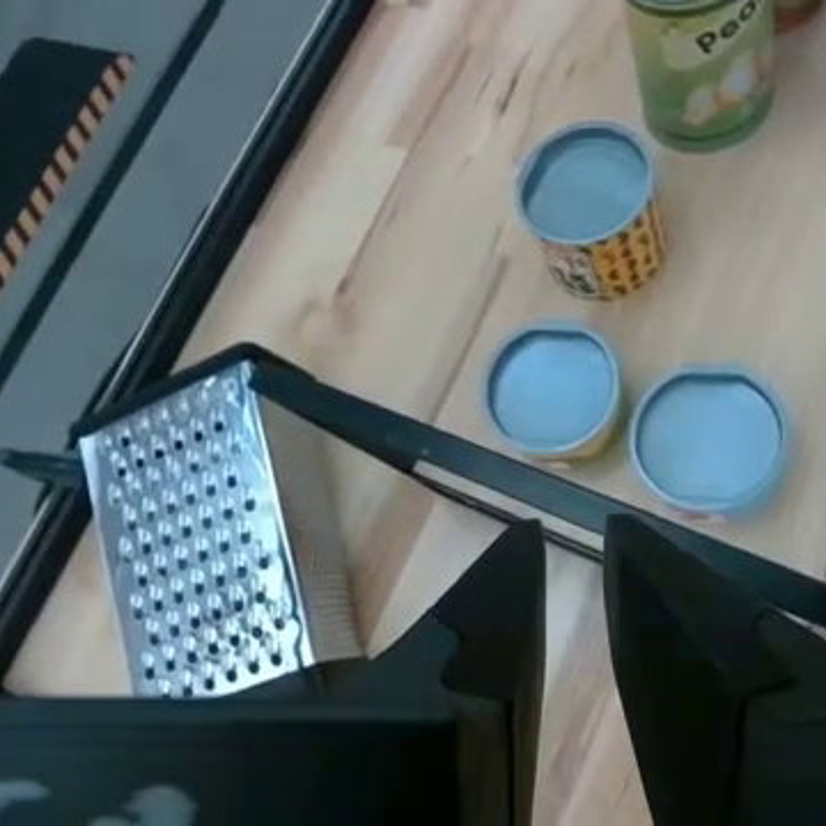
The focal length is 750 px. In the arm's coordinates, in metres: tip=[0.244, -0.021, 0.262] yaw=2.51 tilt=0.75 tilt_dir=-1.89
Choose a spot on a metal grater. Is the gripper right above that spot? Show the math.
Metal grater: pixel (205, 466)
Where the gripper would land: (677, 651)
Offset right in the picture ≈ -0.235 m
Offset up in the picture ≈ 0.094 m
Picture right, in the arm's axes = (cos(yaw), sin(yaw)) = (cos(2.51), sin(2.51)) = (-0.807, 0.590)
Picture up, in the arm's axes = (-sin(yaw), cos(yaw)) = (-0.590, -0.807)
Move = offset right × picture right + offset up × picture up = -0.235 × (-0.807, 0.590) + 0.094 × (-0.590, -0.807) = (0.134, -0.215) m
Goal = tip + move = (0.244, -0.021) + (0.134, -0.215) = (0.378, -0.236) m
Distance to move = √(0.134² + (-0.215)²) = 0.253 m
Lined up (within 0.02 m)? 0.253 ≥ 0.02, so no
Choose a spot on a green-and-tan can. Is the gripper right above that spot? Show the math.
Green-and-tan can: pixel (700, 37)
Where the gripper would land: (677, 651)
Offset right in the picture ≈ 0.036 m
Offset up in the picture ≈ 0.243 m
Picture right, in the arm's axes = (cos(yaw), sin(yaw)) = (cos(2.51), sin(2.51)) = (-0.807, 0.590)
Picture up, in the arm's axes = (-sin(yaw), cos(yaw)) = (-0.590, -0.807)
Move = offset right × picture right + offset up × picture up = 0.036 × (-0.807, 0.590) + 0.243 × (-0.590, -0.807) = (-0.172, -0.175) m
Goal = tip + move = (0.244, -0.021) + (-0.172, -0.175) = (0.072, -0.196) m
Distance to move = √((-0.172)² + (-0.175)²) = 0.245 m
Lined up (within 0.02 m)? 0.245 ≥ 0.02, so no
